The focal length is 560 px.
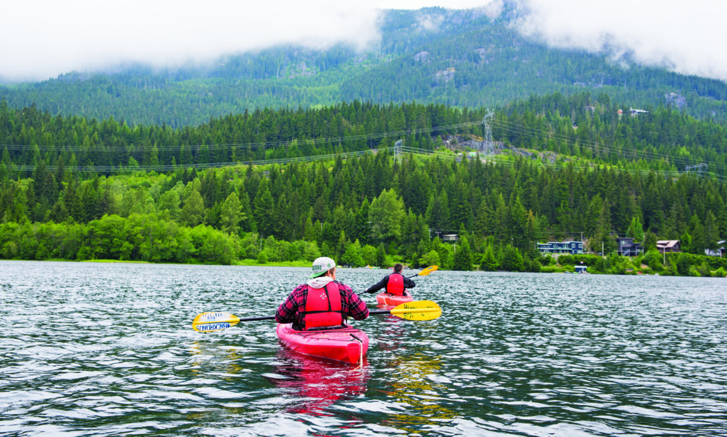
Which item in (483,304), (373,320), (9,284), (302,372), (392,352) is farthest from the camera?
(9,284)

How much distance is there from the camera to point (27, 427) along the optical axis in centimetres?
1071

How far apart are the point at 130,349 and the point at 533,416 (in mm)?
13819

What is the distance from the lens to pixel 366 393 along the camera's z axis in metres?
13.9

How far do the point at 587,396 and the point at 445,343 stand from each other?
8.40m

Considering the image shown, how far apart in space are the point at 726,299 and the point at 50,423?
2465 inches

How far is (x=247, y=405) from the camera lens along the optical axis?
1259 cm

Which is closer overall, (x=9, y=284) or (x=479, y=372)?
(x=479, y=372)

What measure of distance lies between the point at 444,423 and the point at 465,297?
38.3 meters

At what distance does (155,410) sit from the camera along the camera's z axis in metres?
12.0

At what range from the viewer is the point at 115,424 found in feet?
36.0

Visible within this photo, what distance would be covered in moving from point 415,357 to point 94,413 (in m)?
10.6

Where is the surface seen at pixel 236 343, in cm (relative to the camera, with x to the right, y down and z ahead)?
(-495, 486, 2170)

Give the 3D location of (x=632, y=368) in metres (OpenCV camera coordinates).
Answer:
(8.98, 5.01, 18.61)

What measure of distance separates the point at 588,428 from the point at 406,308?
11.1m

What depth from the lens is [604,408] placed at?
13.2 meters

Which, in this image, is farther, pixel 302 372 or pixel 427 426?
pixel 302 372

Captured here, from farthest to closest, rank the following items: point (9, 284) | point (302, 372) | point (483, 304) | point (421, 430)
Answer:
point (9, 284) → point (483, 304) → point (302, 372) → point (421, 430)

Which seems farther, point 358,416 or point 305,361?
point 305,361

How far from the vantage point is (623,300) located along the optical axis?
52875 mm

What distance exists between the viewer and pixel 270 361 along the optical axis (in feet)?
58.9

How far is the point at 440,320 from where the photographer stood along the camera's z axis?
3064 centimetres

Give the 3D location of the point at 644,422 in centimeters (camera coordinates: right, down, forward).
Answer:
(612, 445, 1216)
